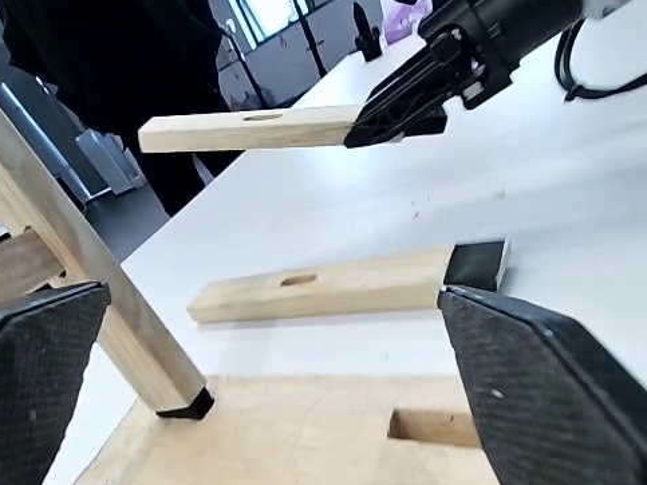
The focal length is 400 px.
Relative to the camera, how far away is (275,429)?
0.182 meters

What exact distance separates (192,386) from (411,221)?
0.217 metres

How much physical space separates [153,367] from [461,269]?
175 mm

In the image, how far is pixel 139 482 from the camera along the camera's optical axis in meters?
0.180

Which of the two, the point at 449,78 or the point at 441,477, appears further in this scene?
the point at 449,78

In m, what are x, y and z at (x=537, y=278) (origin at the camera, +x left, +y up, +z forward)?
(-0.115, -0.020, 0.234)

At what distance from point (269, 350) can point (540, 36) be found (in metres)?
0.243

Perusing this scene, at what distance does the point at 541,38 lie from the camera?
248 millimetres

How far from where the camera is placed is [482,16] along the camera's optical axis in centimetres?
24.2

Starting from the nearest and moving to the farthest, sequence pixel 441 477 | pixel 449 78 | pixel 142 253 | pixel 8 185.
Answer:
pixel 441 477, pixel 8 185, pixel 449 78, pixel 142 253

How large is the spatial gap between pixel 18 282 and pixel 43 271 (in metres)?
0.012

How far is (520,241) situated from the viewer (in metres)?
0.265

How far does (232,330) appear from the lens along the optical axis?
0.313m

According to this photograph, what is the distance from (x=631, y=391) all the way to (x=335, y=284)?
21.8cm

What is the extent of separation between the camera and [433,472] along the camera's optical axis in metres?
0.143

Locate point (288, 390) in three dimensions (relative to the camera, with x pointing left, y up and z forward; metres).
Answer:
(0.017, -0.074, 0.197)

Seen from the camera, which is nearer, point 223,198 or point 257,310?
point 257,310

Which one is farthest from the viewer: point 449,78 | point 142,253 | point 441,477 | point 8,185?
point 142,253

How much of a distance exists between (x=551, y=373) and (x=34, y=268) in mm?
207

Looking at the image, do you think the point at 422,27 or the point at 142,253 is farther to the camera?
the point at 142,253

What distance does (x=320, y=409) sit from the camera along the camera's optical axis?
183 mm

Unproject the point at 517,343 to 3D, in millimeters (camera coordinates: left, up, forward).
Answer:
(-32, -17, 71)

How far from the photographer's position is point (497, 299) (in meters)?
0.082
